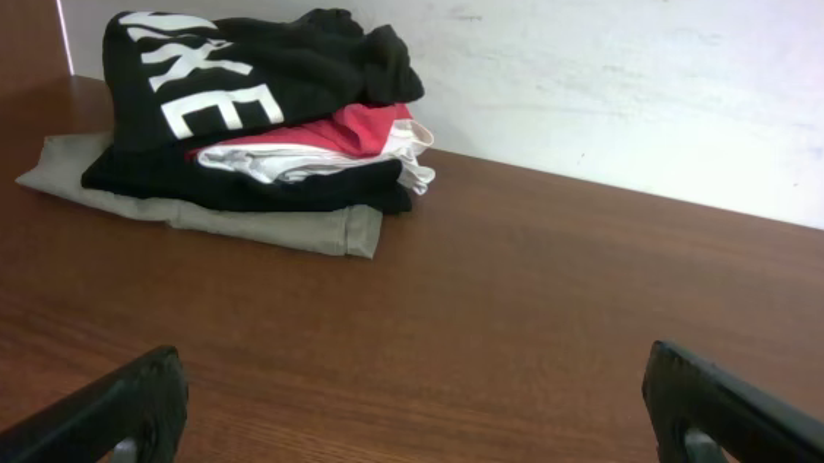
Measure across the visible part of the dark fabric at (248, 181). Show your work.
Real size ≈ 26.5 cm
Opposite edges: (87, 171), (403, 191)
Size in the image = √((403 − 87)² + (191 − 171)²) = 317 px
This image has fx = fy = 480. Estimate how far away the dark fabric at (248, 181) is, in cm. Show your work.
Distance from the camera = focal length × real size ÷ size in the image = 480 × 26.5 ÷ 317 = 40.1 cm
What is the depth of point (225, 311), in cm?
32.9
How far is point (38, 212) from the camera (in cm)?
38.9
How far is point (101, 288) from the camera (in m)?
0.33
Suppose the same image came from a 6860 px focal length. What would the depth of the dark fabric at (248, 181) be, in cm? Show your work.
Distance from the camera = focal length × real size ÷ size in the image = 6860 × 26.5 ÷ 317 = 573.5 cm
